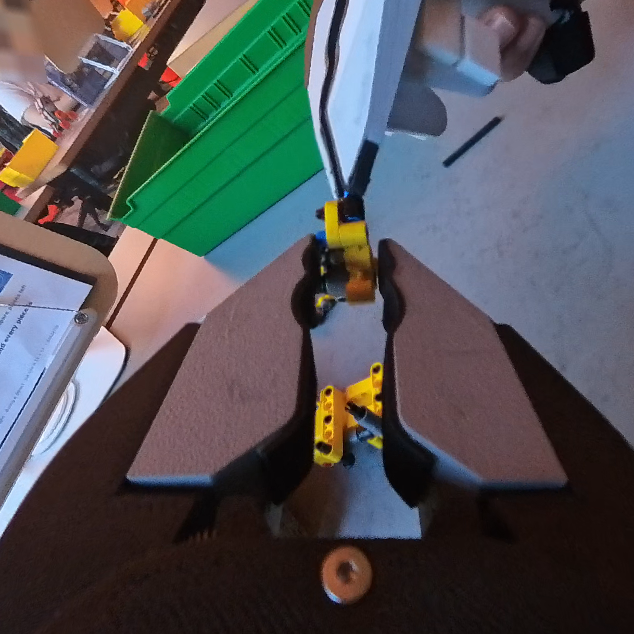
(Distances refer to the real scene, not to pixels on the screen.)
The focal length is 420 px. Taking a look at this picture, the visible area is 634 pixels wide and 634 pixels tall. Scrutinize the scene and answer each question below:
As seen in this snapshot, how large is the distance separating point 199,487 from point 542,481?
5.2 centimetres

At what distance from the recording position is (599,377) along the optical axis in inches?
6.71

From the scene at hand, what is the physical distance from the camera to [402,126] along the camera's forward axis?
0.516 ft

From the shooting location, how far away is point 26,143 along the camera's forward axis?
5.818ft

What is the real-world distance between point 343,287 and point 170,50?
2.27 m

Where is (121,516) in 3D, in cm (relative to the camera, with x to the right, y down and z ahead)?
(-2.7, 2.7, 6.5)

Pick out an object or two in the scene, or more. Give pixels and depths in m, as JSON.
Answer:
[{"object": "black axle", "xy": [469, 140], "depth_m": 0.274}, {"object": "green bin", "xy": [241, 149], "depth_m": 0.367}]

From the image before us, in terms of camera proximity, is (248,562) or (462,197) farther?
(462,197)

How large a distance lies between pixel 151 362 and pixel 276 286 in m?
0.03

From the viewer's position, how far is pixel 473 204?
253 millimetres

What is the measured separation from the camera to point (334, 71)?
128 millimetres

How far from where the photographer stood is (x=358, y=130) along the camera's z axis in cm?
12.0

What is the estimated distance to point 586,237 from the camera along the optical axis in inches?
7.71

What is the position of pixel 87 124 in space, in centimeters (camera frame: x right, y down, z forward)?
(-87.0, -75.5, 162.9)

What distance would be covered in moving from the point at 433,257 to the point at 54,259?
0.39 m

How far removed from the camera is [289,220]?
0.39 m
